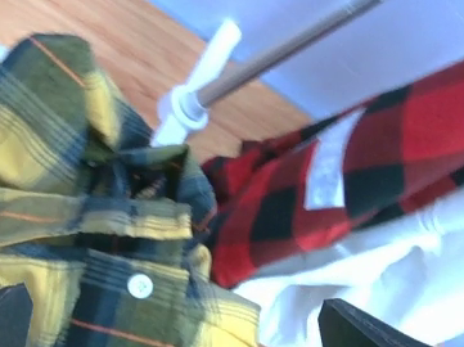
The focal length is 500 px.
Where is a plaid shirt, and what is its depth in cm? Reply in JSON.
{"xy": [8, 172], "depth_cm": 27.3}
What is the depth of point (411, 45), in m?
0.68
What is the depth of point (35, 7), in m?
0.52
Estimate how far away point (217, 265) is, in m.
0.39
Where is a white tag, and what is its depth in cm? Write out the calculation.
Pixel: (325, 177)
Opposite edges: (321, 209), (340, 120)
Apparent size = sqrt((340 - 321)^2 + (209 - 120)^2) = 91 px
Physical size: about 6.0 cm
Depth = focal length * physical size / apparent size = 500 * 6.0 / 91 = 33.0 cm
